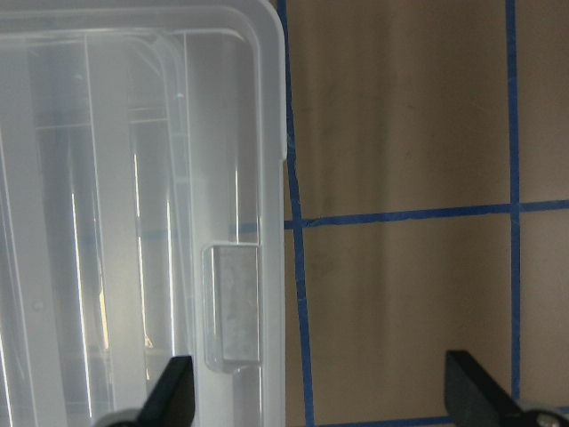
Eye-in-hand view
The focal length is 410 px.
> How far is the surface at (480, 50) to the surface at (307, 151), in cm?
20.8 cm
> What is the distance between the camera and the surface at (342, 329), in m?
0.462 m
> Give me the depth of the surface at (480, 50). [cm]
42.8 cm
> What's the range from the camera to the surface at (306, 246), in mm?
450 mm
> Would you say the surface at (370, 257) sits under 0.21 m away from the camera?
no
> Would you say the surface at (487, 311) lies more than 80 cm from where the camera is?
no
